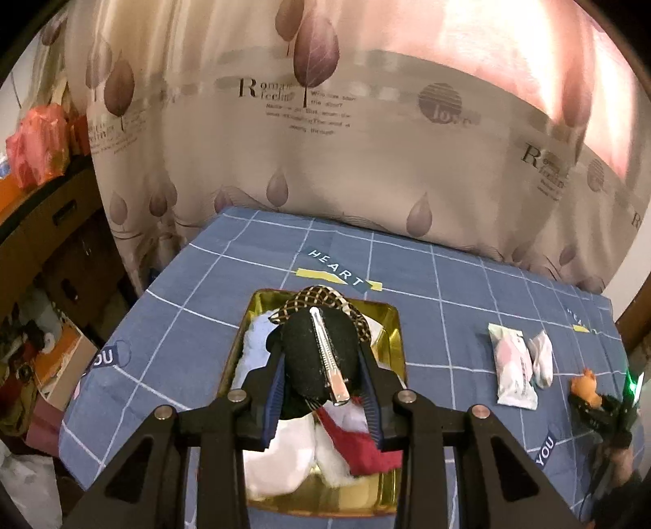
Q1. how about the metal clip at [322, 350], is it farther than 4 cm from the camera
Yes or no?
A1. yes

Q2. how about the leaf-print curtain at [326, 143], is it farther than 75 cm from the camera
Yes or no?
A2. no

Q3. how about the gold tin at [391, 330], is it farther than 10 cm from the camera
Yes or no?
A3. yes

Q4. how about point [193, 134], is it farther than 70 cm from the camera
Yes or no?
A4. no

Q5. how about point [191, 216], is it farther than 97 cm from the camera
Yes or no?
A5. no

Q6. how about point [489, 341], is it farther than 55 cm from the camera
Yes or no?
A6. no

